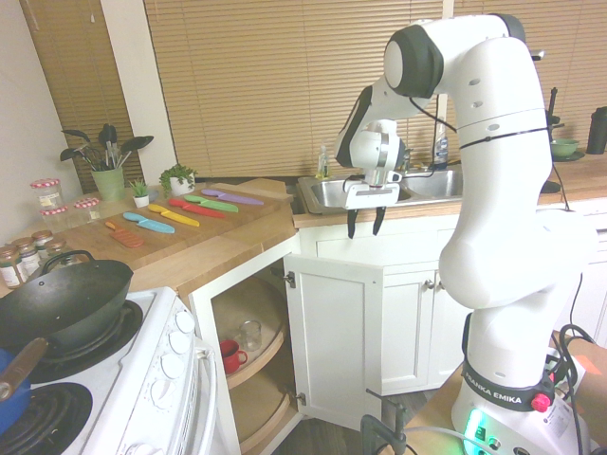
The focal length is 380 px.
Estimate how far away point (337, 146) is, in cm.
95.1
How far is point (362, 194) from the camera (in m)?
1.077
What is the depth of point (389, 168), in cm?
95.9
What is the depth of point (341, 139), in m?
0.920
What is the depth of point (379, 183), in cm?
105.9
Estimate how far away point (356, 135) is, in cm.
87.9
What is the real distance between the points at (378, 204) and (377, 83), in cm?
41.9
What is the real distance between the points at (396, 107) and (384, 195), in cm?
39.8
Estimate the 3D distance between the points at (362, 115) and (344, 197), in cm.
29.3
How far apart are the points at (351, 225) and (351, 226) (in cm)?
0.3
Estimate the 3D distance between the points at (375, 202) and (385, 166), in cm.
17.5
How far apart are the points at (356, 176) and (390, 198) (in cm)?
14.7
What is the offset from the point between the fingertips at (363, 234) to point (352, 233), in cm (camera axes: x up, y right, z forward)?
0.3, -3.9, -3.2
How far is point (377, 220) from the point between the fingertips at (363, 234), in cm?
6.0
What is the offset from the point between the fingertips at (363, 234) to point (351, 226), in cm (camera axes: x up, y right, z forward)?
2.6, -4.3, -3.9
